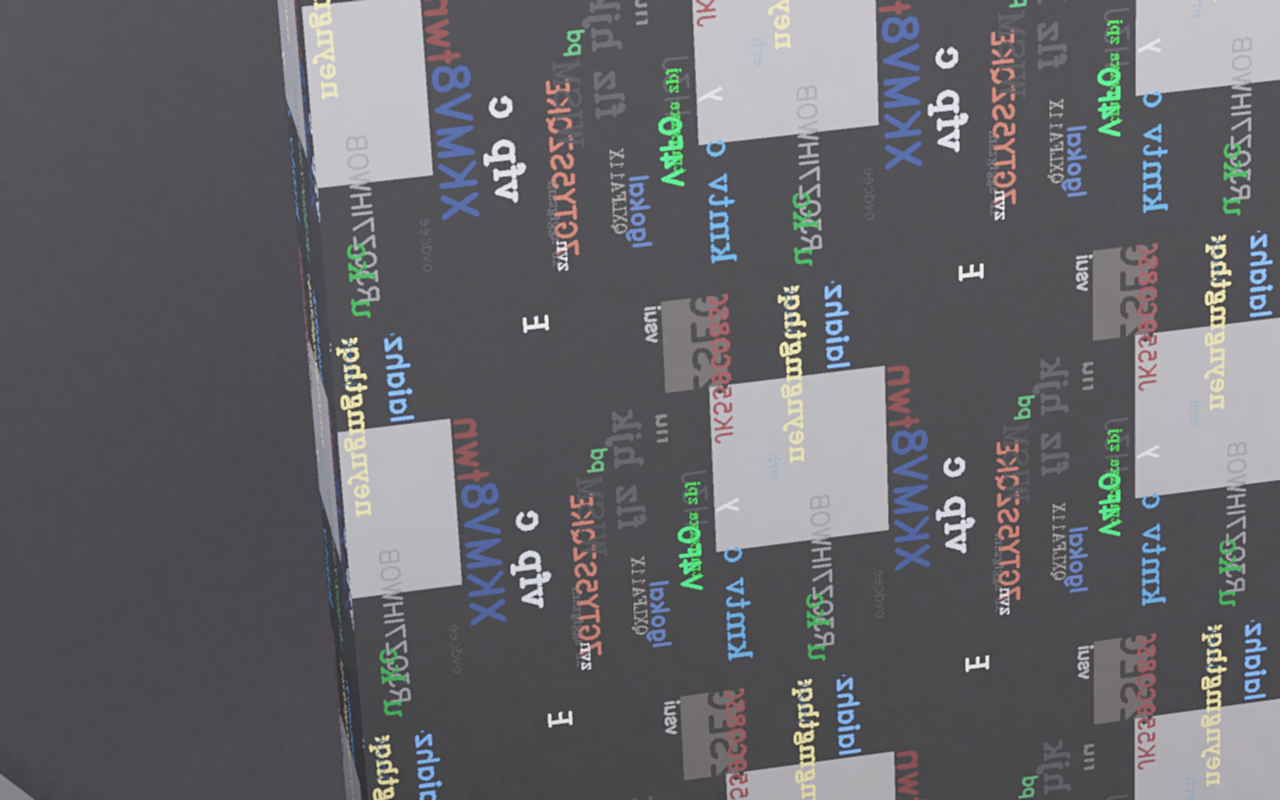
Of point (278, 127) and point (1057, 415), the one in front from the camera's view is point (1057, 415).
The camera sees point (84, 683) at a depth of 101.3 cm.
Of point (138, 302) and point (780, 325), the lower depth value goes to point (780, 325).
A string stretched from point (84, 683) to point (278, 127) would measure 14.1 cm.
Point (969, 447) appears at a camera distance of 81.6 cm.
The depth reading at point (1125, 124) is 79.5 cm.
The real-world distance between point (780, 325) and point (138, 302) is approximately 23.8 cm.
